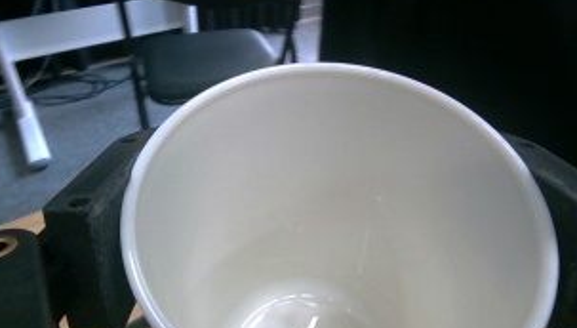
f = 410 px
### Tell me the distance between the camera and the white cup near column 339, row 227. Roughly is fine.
113 mm.

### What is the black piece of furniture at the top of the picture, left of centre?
It is a chair.

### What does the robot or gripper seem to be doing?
It seems to be holding or grasping a white cup.

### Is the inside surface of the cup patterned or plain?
It is plain and smooth, with some shiny reflections near the bottom.

